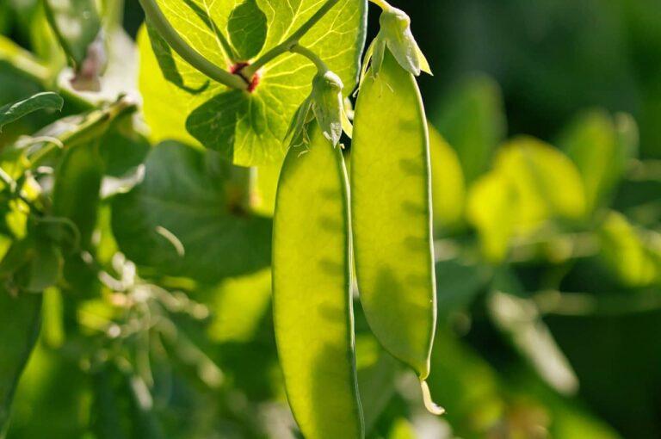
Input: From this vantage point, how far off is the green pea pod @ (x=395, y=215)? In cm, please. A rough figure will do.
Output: About 29 cm.
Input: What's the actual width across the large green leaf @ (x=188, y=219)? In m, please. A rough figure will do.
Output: About 0.03 m.
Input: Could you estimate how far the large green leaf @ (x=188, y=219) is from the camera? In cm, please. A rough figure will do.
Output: About 36 cm.
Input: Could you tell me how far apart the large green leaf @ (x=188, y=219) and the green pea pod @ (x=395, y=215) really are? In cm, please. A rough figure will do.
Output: About 9 cm.
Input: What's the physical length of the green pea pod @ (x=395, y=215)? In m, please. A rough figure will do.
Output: About 0.07 m.
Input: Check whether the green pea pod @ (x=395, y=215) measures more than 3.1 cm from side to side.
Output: No.
